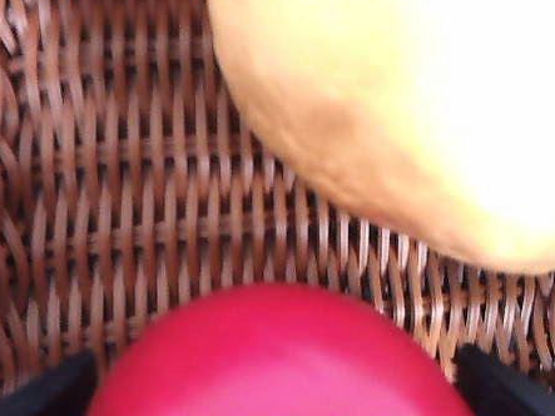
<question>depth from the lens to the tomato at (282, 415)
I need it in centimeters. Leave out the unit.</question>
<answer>7.6</answer>
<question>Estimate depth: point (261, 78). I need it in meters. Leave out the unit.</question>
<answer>0.094</answer>
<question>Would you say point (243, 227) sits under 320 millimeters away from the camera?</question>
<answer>yes</answer>
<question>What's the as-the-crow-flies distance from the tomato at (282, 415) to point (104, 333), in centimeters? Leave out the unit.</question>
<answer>8.4</answer>
